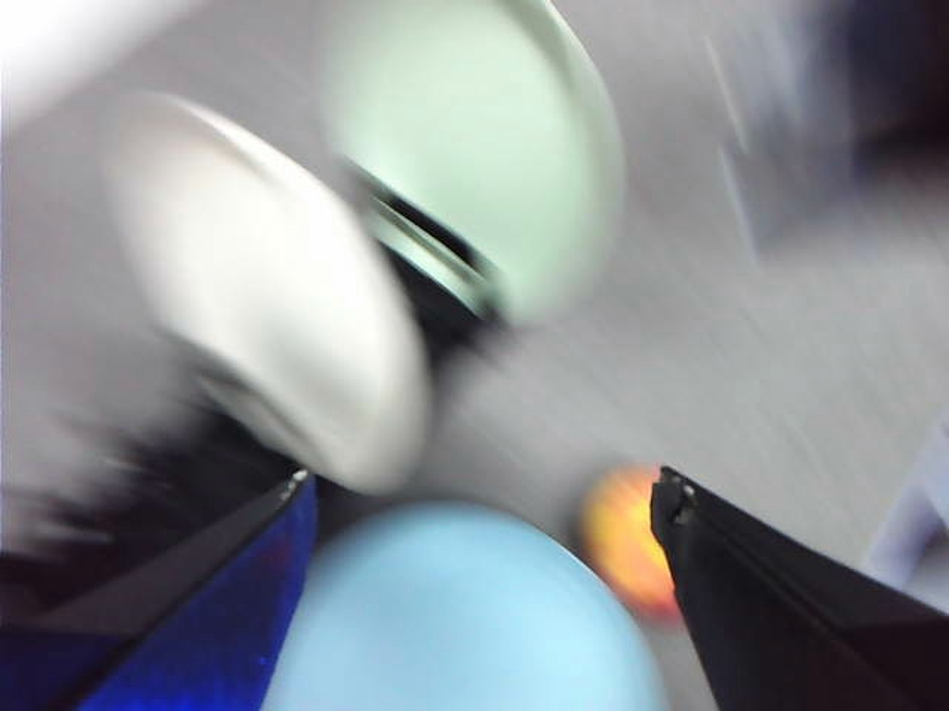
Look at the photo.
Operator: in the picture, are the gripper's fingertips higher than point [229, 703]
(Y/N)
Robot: Y
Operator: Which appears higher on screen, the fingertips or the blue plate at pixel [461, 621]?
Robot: the fingertips
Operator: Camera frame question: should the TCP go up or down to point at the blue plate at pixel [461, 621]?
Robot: down
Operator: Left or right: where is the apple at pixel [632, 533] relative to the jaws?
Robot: right
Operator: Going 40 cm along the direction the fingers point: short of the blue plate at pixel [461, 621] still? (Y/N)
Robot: N
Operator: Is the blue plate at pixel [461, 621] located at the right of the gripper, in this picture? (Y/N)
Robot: N
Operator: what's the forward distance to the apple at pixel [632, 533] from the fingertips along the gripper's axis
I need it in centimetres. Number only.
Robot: 18.1
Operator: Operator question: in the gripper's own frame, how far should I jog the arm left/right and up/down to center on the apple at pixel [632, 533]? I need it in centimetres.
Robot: right 7.6; down 13.7
